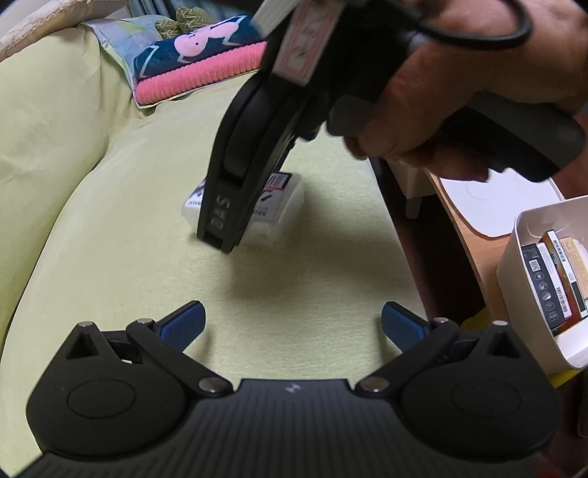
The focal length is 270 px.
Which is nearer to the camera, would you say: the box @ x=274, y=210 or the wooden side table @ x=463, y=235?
It looks like the box is nearer.
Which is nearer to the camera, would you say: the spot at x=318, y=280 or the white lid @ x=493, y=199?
It looks like the spot at x=318, y=280 is nearer.
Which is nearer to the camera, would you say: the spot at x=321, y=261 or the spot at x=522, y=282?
It looks like the spot at x=321, y=261 is nearer.
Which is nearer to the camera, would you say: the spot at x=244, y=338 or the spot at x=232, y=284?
It looks like the spot at x=244, y=338 is nearer.
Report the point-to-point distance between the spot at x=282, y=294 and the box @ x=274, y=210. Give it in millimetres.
Approximately 60 mm.
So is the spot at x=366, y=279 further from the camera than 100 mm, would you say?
Yes
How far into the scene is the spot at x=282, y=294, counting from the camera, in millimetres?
190 mm, roughly.
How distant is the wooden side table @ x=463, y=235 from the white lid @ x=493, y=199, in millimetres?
That's roughly 135 mm.
